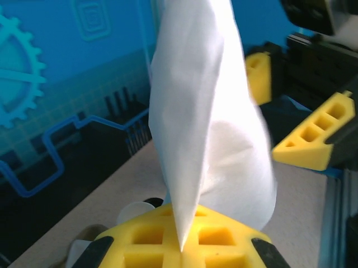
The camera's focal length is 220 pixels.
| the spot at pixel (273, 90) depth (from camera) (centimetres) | 22.8 |
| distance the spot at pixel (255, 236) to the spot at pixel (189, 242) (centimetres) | 2.0 |
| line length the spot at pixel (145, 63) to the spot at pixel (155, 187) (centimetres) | 48.0 |
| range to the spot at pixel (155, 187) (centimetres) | 77.9 |
